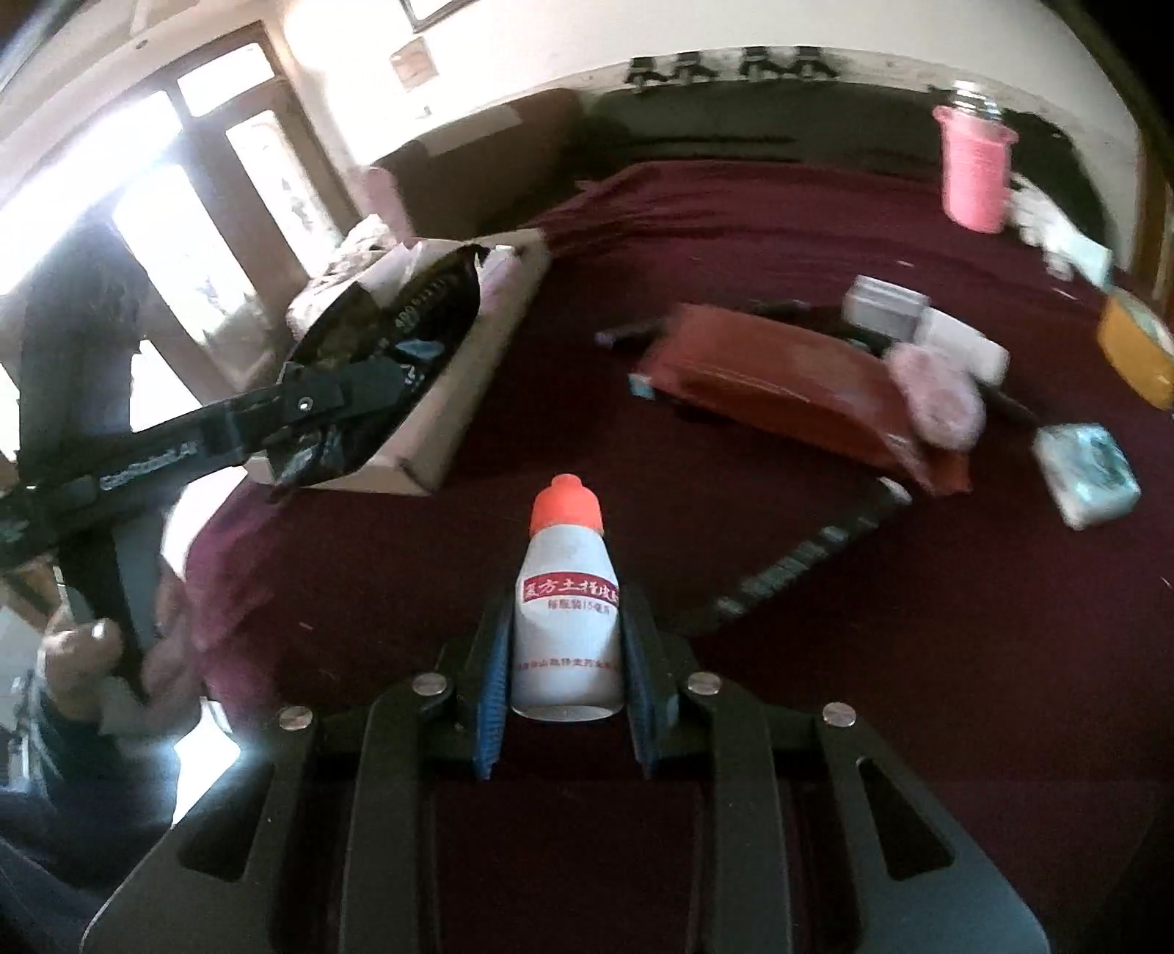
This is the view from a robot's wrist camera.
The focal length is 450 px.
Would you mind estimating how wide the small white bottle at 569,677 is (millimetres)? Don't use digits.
Twenty-five millimetres
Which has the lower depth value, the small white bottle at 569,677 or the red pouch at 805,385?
The small white bottle
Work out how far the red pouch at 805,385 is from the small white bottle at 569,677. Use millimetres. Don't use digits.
One hundred sixty-three millimetres
